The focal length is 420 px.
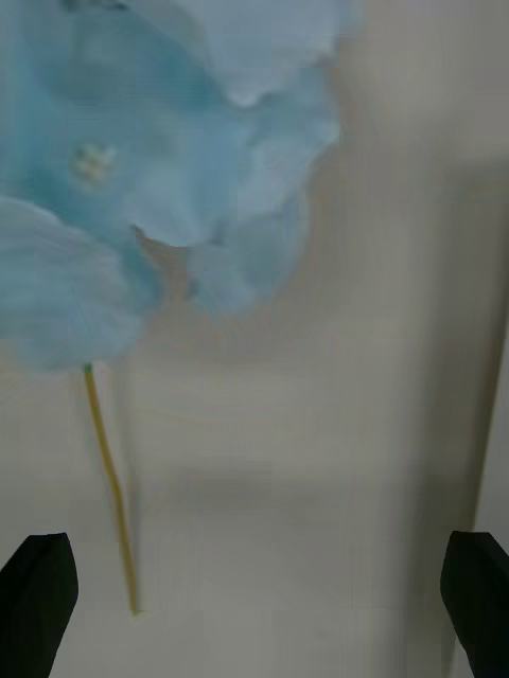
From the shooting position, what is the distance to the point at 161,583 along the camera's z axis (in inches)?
7.90

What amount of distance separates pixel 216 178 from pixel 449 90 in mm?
87

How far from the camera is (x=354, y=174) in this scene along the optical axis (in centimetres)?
15.0

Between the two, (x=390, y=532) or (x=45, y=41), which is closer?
(x=45, y=41)

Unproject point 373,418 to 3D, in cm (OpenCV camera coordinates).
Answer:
(5.5, 3.5, 18.3)

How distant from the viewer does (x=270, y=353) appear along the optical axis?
169 mm

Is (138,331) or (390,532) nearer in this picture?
(138,331)

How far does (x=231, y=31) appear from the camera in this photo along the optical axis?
13.1 cm

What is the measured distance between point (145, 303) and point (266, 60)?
0.092m

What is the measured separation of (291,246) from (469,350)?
0.090 meters

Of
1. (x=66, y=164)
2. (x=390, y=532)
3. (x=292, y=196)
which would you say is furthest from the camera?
(x=390, y=532)

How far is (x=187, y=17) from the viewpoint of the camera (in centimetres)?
12.9

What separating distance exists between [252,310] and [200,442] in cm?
6.1

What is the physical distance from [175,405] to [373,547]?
0.125 m

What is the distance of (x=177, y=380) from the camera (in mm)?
168

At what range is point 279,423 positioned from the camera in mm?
179

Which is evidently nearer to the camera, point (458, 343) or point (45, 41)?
point (45, 41)

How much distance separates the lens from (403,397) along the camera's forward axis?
0.593 ft

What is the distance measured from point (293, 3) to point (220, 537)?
0.213m

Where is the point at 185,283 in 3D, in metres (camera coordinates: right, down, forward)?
(-0.024, -0.021, 0.156)

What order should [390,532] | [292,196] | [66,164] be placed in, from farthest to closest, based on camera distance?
[390,532] → [292,196] → [66,164]

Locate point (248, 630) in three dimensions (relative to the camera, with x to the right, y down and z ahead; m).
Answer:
(0.000, 0.152, 0.216)

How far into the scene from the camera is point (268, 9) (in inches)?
5.18
